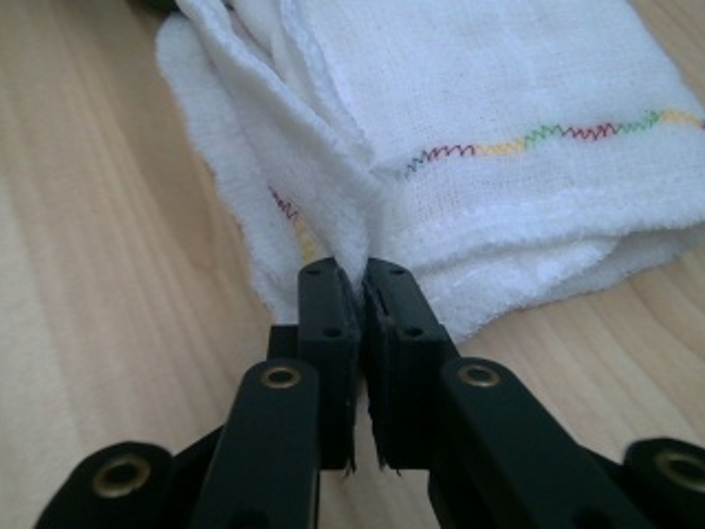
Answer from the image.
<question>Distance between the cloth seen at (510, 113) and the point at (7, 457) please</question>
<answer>about 14.4 cm</answer>
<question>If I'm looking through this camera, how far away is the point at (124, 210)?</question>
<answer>about 12.0 cm</answer>
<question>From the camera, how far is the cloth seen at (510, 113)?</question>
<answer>about 13.2 cm</answer>
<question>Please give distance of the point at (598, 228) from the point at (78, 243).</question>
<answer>about 12.3 cm</answer>
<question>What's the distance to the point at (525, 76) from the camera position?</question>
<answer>about 14.1 cm</answer>
